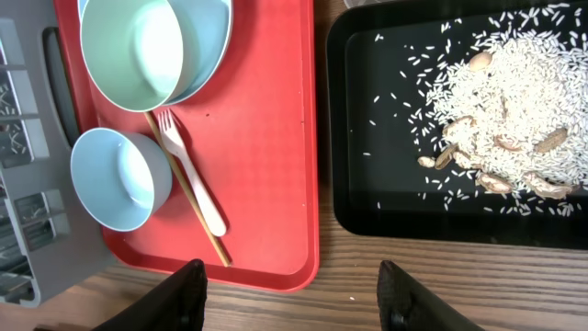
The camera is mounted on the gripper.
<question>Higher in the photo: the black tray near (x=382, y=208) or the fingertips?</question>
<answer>the black tray near (x=382, y=208)</answer>
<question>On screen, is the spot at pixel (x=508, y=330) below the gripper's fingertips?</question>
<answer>yes</answer>
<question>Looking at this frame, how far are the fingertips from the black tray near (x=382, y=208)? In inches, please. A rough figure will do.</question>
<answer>9 inches</answer>
